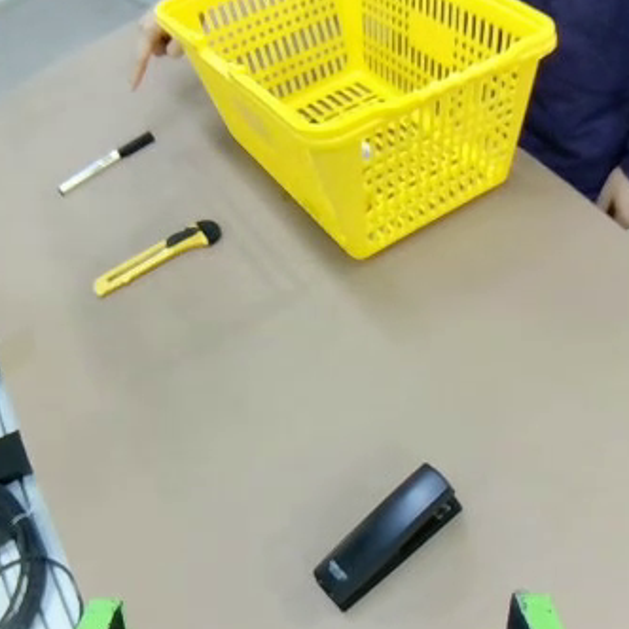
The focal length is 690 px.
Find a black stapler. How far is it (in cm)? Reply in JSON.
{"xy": [389, 535], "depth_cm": 45.8}
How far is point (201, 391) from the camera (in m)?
0.605
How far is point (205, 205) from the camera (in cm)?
73.2
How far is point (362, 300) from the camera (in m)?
0.625
